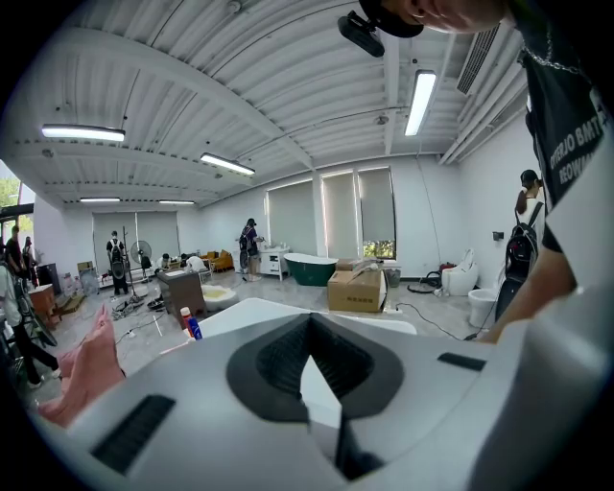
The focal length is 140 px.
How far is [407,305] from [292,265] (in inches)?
93.86

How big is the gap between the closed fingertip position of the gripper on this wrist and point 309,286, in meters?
3.171

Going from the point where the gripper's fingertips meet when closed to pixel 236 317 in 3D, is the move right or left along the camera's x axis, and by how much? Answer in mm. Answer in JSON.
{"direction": "left", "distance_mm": 656}

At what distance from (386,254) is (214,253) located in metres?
6.011

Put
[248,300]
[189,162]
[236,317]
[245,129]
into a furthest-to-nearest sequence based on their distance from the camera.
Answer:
[189,162], [245,129], [248,300], [236,317]

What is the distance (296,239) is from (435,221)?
11.189 ft

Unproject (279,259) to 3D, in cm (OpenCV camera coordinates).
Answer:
(-71.2, 38.4, 365.6)

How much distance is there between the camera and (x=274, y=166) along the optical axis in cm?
343.5

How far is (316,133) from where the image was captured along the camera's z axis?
220.8 cm

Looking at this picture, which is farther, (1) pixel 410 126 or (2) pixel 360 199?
(2) pixel 360 199

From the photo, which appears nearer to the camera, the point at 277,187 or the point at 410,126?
the point at 410,126

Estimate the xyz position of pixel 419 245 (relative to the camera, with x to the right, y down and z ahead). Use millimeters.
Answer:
(2457, 33, 2705)

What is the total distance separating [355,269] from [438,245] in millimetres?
2104

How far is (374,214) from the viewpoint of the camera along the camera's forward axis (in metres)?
3.168

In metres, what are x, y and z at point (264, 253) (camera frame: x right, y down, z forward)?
(-1.177, 0.251, 3.854)

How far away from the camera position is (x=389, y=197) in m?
2.964

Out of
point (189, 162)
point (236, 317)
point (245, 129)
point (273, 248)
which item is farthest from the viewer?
point (273, 248)

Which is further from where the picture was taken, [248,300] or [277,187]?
[277,187]

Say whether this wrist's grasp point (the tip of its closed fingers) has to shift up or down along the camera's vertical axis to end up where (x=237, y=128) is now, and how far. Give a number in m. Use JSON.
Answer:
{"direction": "up", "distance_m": 1.893}

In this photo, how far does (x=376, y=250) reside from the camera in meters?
3.258

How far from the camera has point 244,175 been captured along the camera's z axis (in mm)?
3687

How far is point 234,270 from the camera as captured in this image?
4.891m

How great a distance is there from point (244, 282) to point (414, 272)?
13.901ft

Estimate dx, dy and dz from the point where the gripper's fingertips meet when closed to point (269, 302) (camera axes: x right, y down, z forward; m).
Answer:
(-0.388, 0.525, 1.245)

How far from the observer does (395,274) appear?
8.594ft

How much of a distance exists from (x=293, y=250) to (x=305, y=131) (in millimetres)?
2937

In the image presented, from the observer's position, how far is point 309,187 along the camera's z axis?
12.128ft
